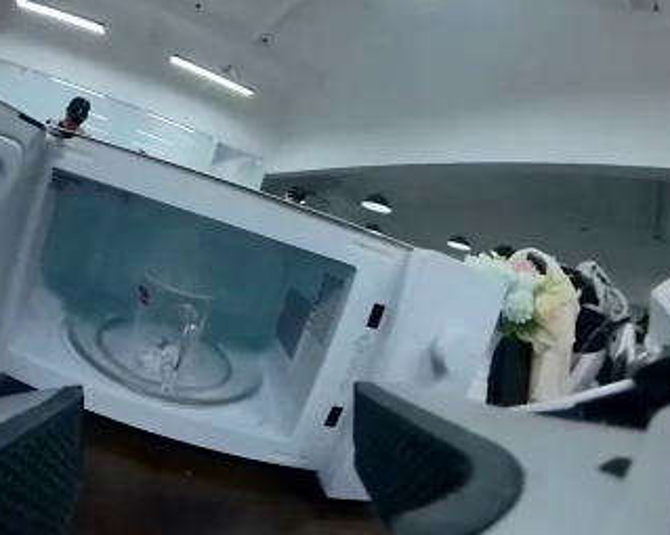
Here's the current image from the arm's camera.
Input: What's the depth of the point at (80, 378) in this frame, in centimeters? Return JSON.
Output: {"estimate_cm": 21.4}
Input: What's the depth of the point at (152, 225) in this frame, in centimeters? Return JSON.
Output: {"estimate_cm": 43.8}
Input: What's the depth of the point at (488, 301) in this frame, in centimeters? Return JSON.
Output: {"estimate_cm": 30.0}
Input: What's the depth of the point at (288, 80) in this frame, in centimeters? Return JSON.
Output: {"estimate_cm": 485.8}
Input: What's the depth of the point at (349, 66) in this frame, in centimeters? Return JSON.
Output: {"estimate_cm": 425.5}
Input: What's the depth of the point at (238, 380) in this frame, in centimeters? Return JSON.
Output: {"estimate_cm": 35.6}
